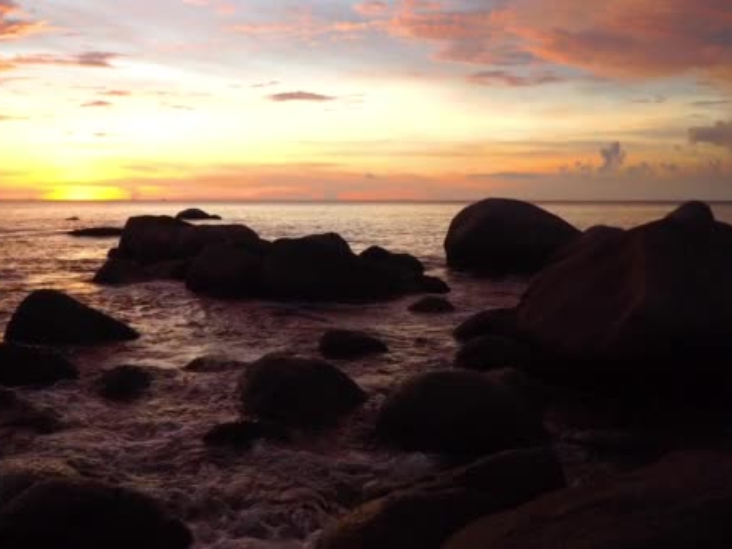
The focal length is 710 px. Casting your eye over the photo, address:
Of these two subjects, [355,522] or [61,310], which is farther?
[61,310]

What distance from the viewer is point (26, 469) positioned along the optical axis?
570 centimetres

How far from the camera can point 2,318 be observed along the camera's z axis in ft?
48.1

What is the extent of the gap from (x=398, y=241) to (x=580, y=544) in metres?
40.9

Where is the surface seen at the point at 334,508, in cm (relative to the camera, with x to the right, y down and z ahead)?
(-25, 188, 573)

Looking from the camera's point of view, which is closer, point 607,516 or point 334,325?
point 607,516

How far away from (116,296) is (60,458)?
12466 millimetres

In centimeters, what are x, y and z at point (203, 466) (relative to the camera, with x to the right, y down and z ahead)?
(-151, 177, 653)

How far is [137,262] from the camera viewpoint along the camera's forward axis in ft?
91.4

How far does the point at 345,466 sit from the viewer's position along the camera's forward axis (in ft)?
21.6

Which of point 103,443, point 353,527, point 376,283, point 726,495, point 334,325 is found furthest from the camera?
point 376,283

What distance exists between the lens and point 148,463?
6.61 metres

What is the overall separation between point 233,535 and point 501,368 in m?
5.58

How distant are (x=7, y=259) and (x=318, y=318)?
20.7 meters

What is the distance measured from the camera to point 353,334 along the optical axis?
11.4 metres

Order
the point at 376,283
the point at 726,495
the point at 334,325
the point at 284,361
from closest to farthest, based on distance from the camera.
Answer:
the point at 726,495, the point at 284,361, the point at 334,325, the point at 376,283

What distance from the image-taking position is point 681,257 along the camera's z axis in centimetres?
864

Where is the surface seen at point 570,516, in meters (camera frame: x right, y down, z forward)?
(1.12, 1.32, 3.95)

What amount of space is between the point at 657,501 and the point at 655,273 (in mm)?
5138

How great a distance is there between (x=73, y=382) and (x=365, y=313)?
761 centimetres

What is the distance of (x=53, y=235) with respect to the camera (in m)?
50.3

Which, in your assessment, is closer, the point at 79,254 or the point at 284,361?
the point at 284,361

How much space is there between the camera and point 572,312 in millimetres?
9335
